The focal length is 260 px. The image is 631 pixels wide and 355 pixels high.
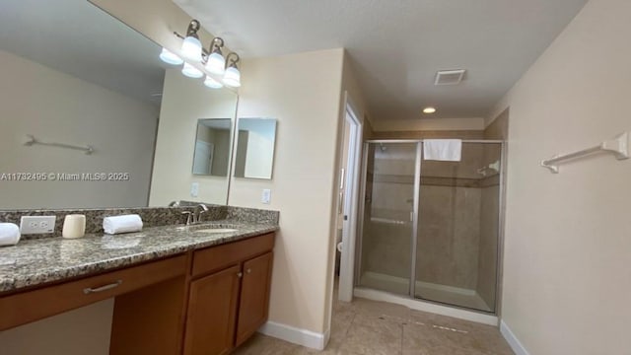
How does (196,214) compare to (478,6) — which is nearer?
(478,6)

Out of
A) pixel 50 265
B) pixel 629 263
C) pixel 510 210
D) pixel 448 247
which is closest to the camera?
pixel 50 265

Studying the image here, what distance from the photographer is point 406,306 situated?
293cm

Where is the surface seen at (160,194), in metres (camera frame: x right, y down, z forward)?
(-1.07, 0.12, 1.82)

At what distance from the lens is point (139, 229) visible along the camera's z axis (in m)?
1.51

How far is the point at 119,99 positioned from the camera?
1507 mm

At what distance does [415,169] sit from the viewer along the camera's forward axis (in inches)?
131

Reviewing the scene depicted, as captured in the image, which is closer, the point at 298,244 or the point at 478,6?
the point at 478,6

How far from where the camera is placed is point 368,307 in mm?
2836

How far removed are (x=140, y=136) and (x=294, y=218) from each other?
1.19m

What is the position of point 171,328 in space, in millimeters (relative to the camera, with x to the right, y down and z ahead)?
(-719, 753, 1317)

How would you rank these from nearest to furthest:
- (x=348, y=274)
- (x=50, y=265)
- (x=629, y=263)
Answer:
(x=50, y=265), (x=629, y=263), (x=348, y=274)

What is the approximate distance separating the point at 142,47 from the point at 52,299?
56.1 inches

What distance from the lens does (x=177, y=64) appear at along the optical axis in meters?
1.83

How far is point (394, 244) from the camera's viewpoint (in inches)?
144

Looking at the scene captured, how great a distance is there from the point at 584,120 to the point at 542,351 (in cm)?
150

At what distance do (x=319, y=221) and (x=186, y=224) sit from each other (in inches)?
38.4

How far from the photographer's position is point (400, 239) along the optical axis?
3611mm

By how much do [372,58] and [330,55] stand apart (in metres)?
0.37

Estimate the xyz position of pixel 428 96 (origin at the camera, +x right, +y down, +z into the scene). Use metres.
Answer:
(1.26, -0.91, 2.95)

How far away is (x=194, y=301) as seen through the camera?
1391 mm

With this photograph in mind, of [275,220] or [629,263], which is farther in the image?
[275,220]

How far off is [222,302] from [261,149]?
1203mm
